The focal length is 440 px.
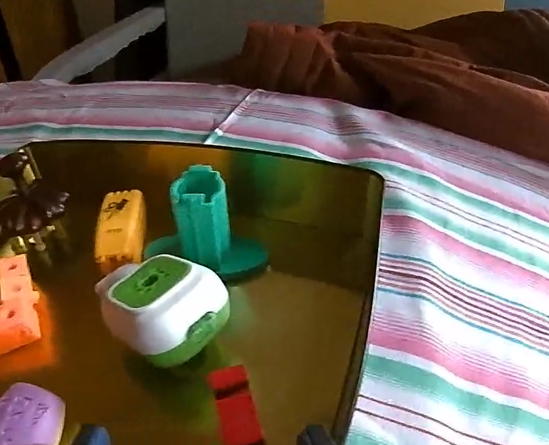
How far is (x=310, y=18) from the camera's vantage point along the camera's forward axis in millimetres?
891

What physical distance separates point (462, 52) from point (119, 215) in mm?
519

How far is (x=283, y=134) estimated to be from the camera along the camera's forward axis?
1.305 feet

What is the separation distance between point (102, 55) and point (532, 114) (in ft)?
2.443

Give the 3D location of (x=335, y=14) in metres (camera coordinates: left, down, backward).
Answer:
(-0.146, -0.458, -0.875)

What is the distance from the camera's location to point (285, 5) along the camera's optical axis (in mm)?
890

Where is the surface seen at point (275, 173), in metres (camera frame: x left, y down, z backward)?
(-0.001, -0.031, -0.275)

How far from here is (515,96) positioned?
1.256 ft

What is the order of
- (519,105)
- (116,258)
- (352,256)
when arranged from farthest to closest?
(519,105) → (352,256) → (116,258)

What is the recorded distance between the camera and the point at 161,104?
46.0cm

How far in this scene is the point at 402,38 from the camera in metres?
0.580

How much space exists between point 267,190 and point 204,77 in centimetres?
81.9

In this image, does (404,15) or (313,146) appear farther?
(404,15)

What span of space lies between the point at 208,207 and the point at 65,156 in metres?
0.158

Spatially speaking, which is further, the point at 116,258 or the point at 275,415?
the point at 116,258

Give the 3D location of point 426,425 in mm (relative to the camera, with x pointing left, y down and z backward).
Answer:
(-78, 94, -189)

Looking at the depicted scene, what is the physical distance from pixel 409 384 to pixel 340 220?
0.372ft

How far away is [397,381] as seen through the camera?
0.207 m

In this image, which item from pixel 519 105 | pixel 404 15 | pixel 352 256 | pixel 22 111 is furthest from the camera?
pixel 404 15

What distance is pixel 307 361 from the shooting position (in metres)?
0.215

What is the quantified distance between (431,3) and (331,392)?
872mm

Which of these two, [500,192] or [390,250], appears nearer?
[390,250]

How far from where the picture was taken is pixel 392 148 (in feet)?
1.233
